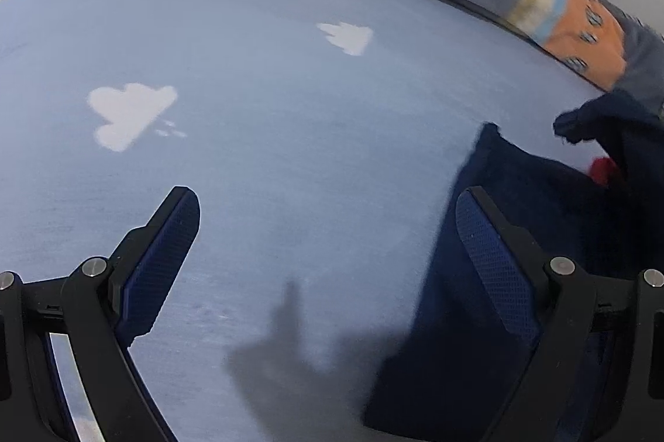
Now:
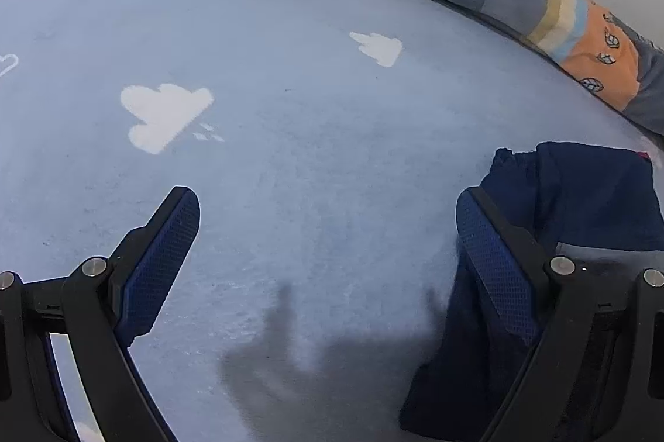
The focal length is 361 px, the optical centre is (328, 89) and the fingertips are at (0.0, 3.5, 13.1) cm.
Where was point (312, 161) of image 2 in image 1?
[275, 153]
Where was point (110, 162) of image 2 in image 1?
[79, 162]
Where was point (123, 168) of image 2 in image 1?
[91, 168]
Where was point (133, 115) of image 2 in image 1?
[100, 115]
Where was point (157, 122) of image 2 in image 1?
[122, 121]
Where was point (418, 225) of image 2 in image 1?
[381, 214]
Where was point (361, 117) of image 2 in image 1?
[326, 107]
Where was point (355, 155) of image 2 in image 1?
[320, 146]
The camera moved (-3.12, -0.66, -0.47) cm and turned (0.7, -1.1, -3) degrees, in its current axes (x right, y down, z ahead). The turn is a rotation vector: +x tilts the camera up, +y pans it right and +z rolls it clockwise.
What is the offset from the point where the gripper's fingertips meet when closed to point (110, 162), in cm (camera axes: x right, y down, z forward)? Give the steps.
Same point in image 1: (79, 162)
Lens distortion: too large to triangulate
Depth by eye ≈ 26.8 cm
Right of the camera ≈ -19.0 cm
Down from the camera ≈ 6.4 cm
From the fingertips = (right, down, depth) - fingertips = (-19.0, 6.4, 26.8) - (0.0, 3.5, 13.1) = (-19.0, 2.9, 13.7) cm
Is that point where the fingertips would close? no
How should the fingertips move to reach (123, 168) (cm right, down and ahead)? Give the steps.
Same point in image 1: (91, 168)
Lens distortion: too large to triangulate
Depth by eye ≈ 26.8 cm
Right of the camera ≈ -17.6 cm
Down from the camera ≈ 6.8 cm
From the fingertips = (right, down, depth) - fingertips = (-17.6, 6.8, 26.8) - (0.0, 3.5, 13.1) = (-17.6, 3.3, 13.7) cm
Is that point where the fingertips would close? no
